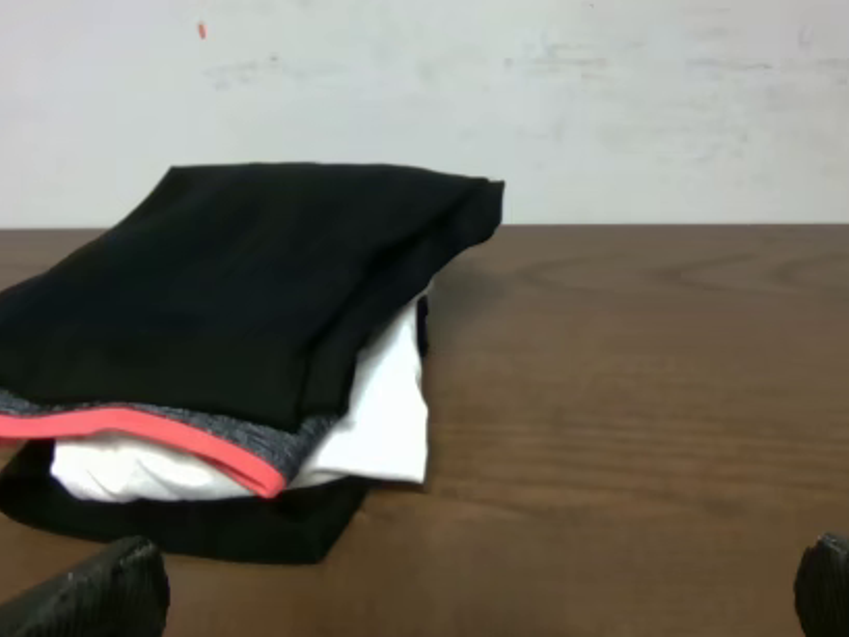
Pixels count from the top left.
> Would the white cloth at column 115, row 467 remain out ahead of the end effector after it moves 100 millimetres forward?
yes
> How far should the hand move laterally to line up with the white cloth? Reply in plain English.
The arm's lateral step to align the jaws with the white cloth is 161 millimetres left.
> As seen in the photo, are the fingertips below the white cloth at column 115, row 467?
Yes.
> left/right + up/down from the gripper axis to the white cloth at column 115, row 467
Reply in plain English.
The alignment correction needed for the white cloth at column 115, row 467 in the gripper's frame is 161 millimetres left and 109 millimetres down.
